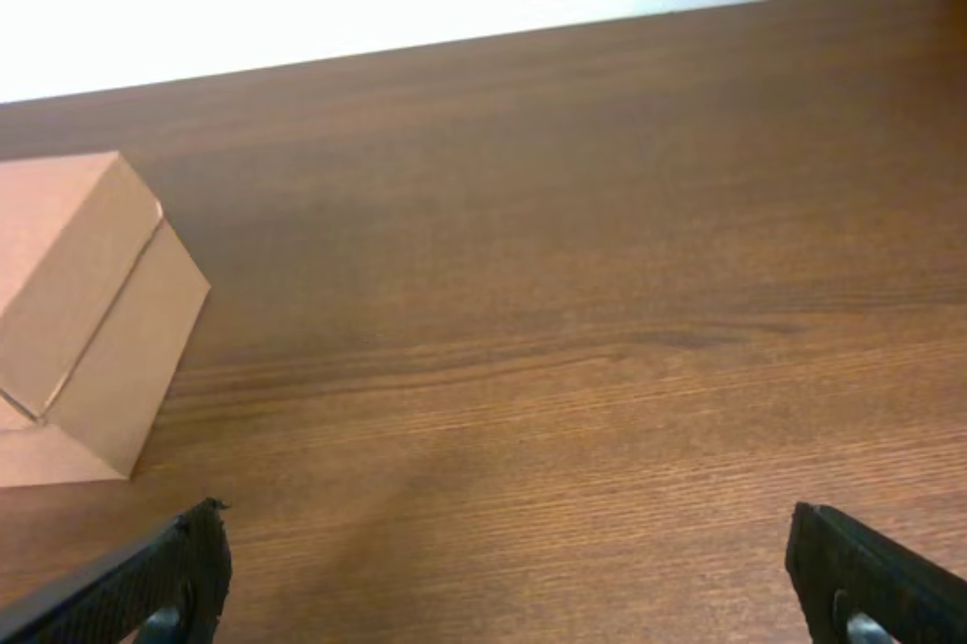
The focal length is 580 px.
the lid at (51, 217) offset from the gripper tips along pointing direction: 18.0 centimetres
the lid vertical alignment error from the gripper axis, hand camera: 0.6 centimetres up
the lid left or right of hand: left
